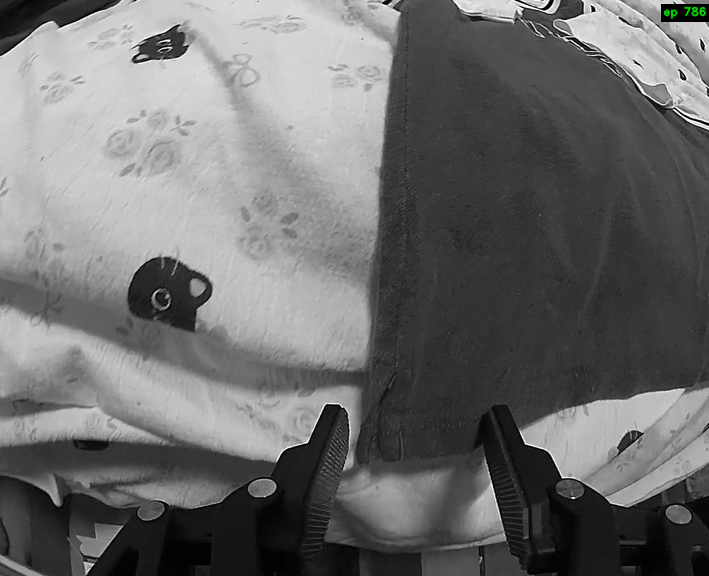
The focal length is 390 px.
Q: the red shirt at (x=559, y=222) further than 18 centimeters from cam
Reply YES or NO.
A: NO
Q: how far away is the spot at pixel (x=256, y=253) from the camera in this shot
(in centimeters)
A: 10.9 centimeters, roughly.
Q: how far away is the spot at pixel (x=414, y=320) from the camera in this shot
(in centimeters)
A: Its depth is about 10.5 centimeters.
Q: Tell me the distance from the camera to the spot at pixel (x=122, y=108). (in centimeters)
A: About 10.2 centimeters.
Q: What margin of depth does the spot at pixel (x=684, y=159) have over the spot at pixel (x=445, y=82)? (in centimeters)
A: 3.9 centimeters behind.
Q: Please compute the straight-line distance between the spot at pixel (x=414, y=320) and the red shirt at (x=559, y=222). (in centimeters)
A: Close to 6.1 centimeters.
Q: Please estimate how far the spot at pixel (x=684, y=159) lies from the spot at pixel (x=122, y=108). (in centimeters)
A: 27.3 centimeters
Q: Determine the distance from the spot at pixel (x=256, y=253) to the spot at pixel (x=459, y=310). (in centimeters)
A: ~6.1 centimeters
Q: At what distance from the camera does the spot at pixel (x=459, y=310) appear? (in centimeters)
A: 10.7 centimeters, roughly.
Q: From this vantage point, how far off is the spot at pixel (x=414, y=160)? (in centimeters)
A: Depth: 10.6 centimeters.
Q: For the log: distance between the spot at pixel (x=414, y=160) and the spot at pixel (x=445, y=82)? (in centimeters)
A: It comes to 3.6 centimeters.
